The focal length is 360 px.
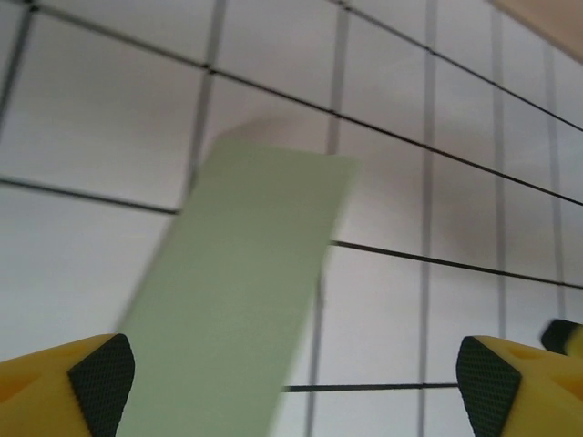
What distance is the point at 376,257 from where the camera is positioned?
27.9 cm

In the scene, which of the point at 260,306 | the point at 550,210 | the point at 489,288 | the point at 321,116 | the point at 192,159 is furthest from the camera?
the point at 550,210

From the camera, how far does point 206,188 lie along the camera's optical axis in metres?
0.220

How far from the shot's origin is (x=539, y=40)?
43.5 cm

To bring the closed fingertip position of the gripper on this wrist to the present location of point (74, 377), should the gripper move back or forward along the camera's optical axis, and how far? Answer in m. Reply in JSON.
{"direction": "back", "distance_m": 0.022}

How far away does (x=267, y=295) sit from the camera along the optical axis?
0.575ft

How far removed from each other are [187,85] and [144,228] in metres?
0.096

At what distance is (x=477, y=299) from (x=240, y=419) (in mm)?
257

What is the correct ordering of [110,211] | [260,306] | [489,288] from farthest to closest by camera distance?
[489,288] → [110,211] → [260,306]

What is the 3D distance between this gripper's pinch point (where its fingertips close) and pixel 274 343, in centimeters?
7.3

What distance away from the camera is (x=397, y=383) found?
0.271 metres

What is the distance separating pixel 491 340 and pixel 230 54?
234 millimetres

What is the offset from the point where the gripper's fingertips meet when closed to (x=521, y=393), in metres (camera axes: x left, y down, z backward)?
(-0.044, 0.000, 0.024)

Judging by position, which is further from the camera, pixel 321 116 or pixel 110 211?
pixel 321 116

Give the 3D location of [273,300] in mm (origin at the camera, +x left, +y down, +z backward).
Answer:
(8, 39, -173)

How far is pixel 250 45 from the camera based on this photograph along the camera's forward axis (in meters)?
0.255

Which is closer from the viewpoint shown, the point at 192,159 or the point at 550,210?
the point at 192,159

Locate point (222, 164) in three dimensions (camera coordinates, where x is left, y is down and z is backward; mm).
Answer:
(42, -35, -227)

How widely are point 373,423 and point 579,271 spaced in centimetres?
32.1

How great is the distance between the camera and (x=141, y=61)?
8.63 inches

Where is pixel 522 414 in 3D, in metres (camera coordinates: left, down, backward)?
(-0.045, 0.038, -0.069)

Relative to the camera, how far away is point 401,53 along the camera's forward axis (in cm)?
32.3

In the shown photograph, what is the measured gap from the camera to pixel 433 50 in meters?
0.344

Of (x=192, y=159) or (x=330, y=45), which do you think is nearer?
(x=192, y=159)

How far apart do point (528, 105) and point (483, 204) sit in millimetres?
156

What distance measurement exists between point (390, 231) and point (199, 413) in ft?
0.636

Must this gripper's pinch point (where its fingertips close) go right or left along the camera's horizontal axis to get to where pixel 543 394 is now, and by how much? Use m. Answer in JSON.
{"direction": "right", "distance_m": 0.044}
